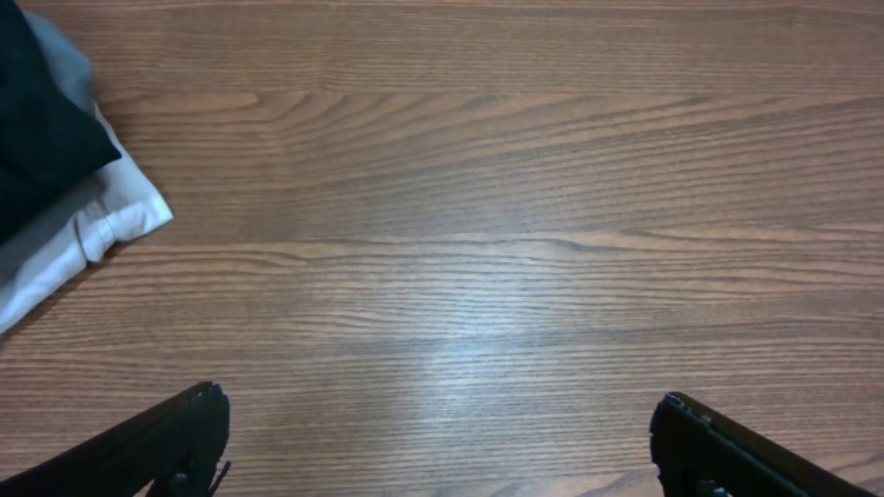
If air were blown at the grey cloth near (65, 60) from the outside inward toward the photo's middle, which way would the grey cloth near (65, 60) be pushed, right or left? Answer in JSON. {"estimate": "right"}
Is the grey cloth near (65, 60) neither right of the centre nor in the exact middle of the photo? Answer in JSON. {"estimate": "yes"}
